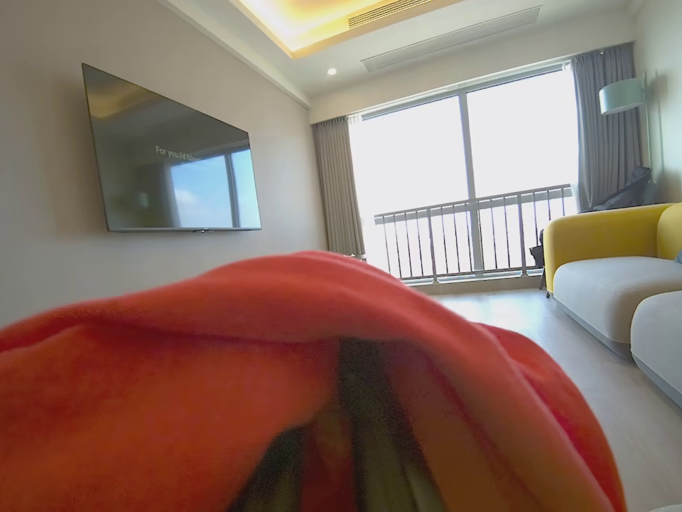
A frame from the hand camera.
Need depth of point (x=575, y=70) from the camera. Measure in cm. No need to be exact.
296
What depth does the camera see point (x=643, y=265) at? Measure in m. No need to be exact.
1.79
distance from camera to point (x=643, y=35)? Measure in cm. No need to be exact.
260
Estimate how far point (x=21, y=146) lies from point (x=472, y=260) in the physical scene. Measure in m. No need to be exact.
3.41
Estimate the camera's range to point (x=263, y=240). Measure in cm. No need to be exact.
267
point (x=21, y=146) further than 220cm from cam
No.
